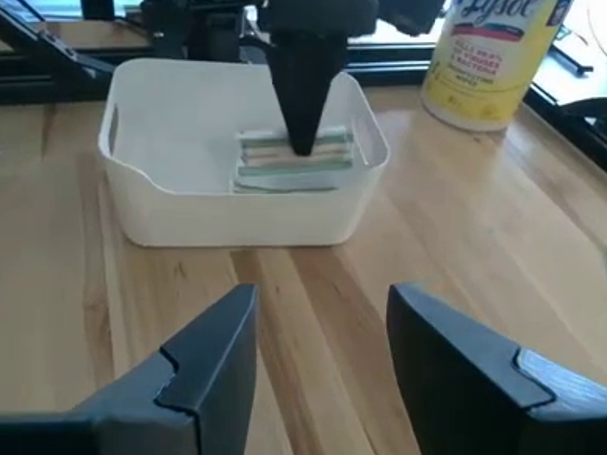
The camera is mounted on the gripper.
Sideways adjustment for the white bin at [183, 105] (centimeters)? 10.0 cm left
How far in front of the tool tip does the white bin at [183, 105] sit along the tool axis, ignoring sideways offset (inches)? 14.5 in
